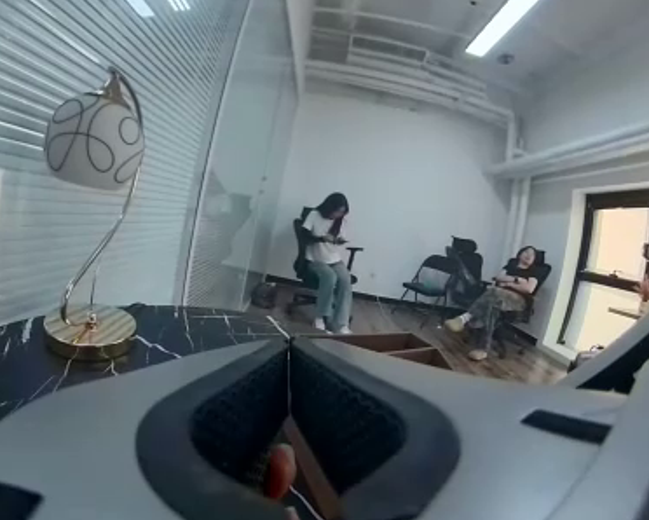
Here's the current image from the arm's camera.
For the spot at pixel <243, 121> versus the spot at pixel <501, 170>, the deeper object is the spot at pixel <501, 170>.
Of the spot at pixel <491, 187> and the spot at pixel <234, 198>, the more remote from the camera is the spot at pixel <491, 187>.
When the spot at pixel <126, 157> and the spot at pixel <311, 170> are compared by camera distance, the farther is the spot at pixel <311, 170>.
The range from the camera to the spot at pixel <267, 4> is 0.99 meters.
